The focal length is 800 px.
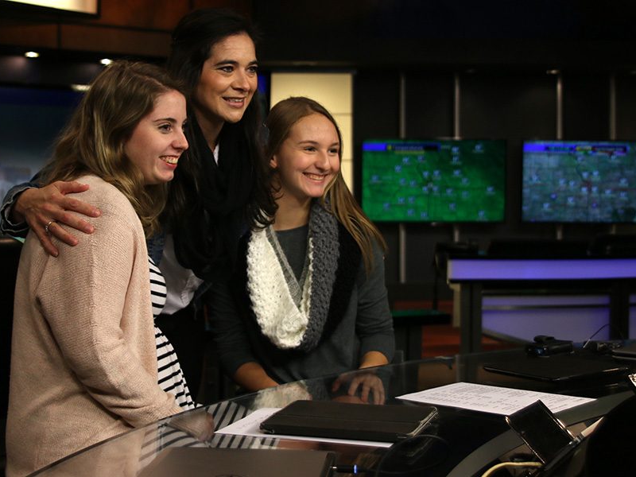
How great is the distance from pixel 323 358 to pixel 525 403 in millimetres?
963

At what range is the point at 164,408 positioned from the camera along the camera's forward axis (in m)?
1.39

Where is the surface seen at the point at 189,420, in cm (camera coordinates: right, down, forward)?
(-19, 27, 118)

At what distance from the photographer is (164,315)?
2.11 meters

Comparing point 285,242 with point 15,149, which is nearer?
point 285,242

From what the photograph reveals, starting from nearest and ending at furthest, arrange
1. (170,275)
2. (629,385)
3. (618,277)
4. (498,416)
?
(498,416), (629,385), (170,275), (618,277)

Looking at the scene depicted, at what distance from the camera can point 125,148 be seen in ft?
5.47

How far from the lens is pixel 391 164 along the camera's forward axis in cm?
866

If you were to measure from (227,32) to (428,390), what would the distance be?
4.02 feet

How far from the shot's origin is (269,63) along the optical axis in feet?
26.4

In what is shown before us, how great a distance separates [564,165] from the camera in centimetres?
886

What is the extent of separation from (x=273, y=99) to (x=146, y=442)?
24.4 ft

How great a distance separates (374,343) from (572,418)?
1.06 metres

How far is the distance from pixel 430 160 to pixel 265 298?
267 inches

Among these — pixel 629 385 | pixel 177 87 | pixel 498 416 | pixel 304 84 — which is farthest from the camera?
pixel 304 84

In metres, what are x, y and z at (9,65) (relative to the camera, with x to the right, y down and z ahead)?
(-2.60, -1.46, 6.69)

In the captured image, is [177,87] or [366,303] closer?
[177,87]

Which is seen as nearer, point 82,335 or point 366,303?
point 82,335

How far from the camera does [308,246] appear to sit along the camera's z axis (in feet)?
7.32

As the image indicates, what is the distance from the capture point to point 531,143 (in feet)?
28.9

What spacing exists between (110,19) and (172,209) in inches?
197

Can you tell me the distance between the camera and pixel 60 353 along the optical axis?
4.55ft

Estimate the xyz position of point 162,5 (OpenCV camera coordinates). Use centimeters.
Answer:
(-132, -197, 674)
